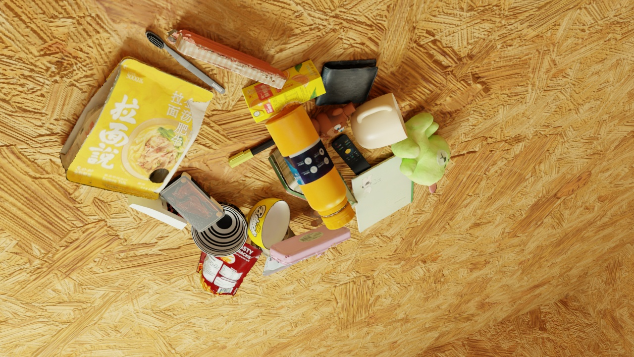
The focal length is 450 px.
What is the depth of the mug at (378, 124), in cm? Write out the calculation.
Edge pixels: (353, 133), (401, 114)
True span across the view: about 10.4 cm
Span in the image = sqrt((401 - 353)^2 + (133 - 114)^2) = 52 px
Depth = focal length * true span / span in the image = 450 * 10.4 / 52 = 90.0 cm
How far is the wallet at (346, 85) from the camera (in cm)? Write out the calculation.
Edge pixels: (321, 74), (377, 74)
True span across the view: about 10.5 cm
Span in the image = 377 - 321 = 56 px
Depth = focal length * true span / span in the image = 450 * 10.5 / 56 = 84.4 cm
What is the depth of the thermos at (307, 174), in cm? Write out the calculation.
Edge pixels: (283, 112), (343, 226)
True span across the view: about 23.8 cm
Span in the image = sqrt((343 - 283)^2 + (226 - 112)^2) = 129 px
Depth = focal length * true span / span in the image = 450 * 23.8 / 129 = 83.0 cm
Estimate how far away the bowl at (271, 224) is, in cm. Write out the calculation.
Edge pixels: (266, 198), (266, 251)
True span across the view: about 12.2 cm
Span in the image = 251 - 198 = 53 px
Depth = focal length * true span / span in the image = 450 * 12.2 / 53 = 103.6 cm
